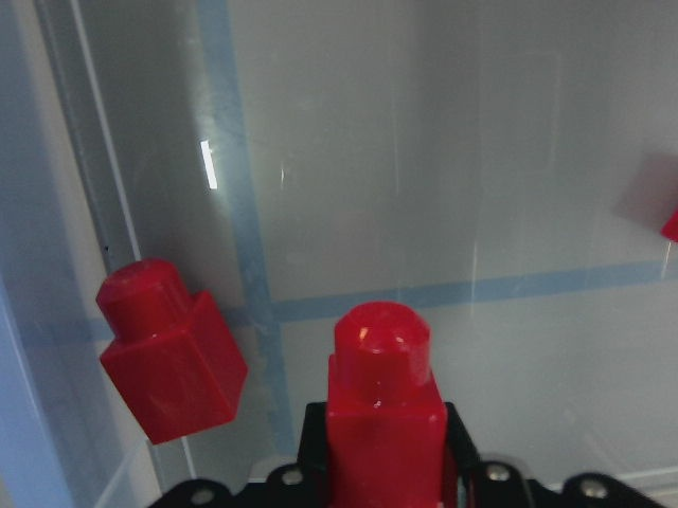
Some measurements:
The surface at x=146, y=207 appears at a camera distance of 0.175 metres.
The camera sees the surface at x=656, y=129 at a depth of 0.179 metres.
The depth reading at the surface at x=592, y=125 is 0.177 metres.
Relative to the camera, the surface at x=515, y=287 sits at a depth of 0.196 metres.
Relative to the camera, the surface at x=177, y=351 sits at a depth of 0.155 metres.
